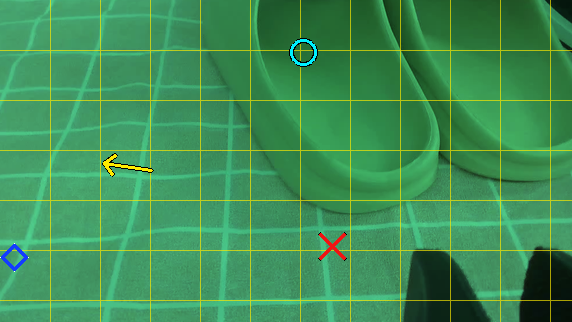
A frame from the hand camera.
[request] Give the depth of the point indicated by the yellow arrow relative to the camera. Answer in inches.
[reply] 11.6 in
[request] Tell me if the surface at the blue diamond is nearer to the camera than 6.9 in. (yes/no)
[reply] no
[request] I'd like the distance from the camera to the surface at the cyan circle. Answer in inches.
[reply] 13.8 in
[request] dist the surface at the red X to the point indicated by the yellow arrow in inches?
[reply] 5.4 in
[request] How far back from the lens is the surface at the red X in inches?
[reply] 10.1 in
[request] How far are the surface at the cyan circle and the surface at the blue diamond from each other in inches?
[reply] 8.3 in
